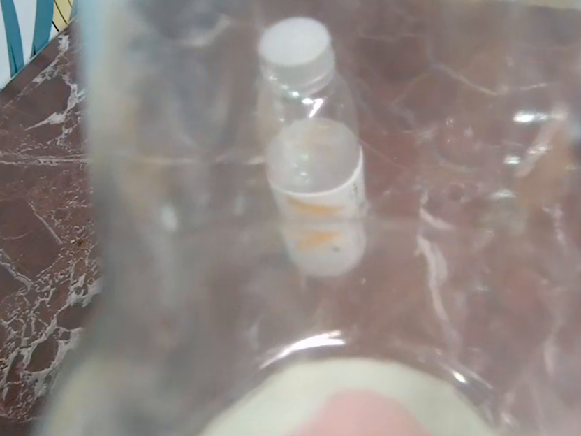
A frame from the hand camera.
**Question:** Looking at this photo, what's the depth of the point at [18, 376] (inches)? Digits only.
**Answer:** 15.1

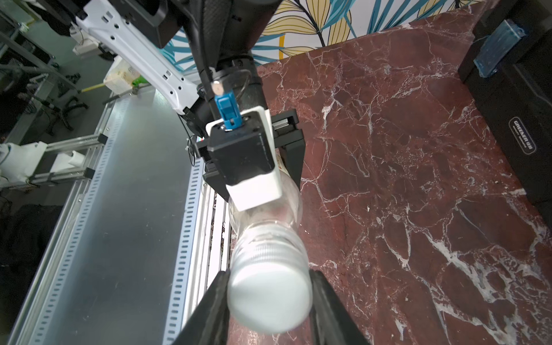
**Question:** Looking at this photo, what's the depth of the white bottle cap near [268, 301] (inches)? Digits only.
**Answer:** 3.1

